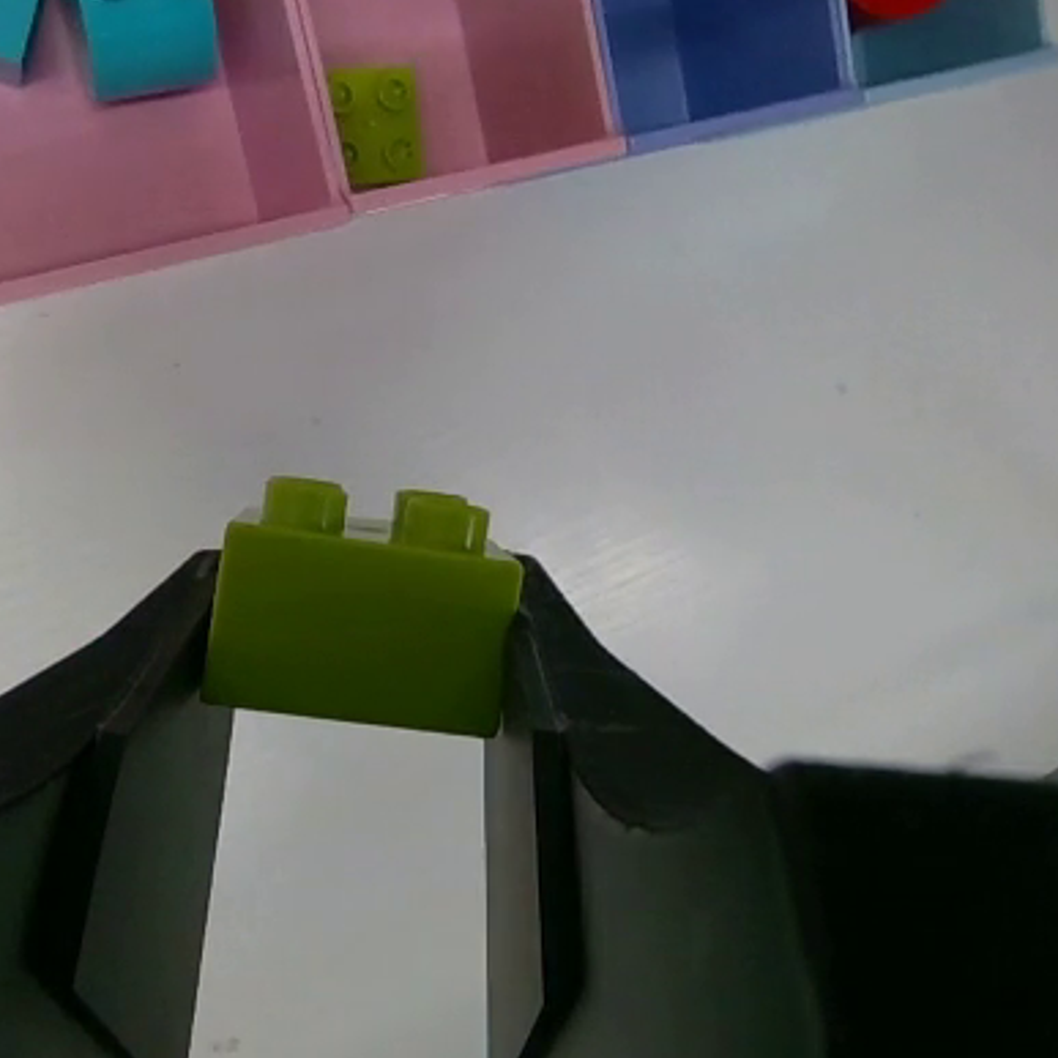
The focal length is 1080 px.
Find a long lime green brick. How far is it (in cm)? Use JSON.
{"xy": [367, 621], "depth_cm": 11.7}
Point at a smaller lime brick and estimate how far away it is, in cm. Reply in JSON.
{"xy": [373, 97], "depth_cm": 29.7}
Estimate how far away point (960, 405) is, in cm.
40.8
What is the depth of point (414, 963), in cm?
35.9
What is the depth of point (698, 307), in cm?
36.5
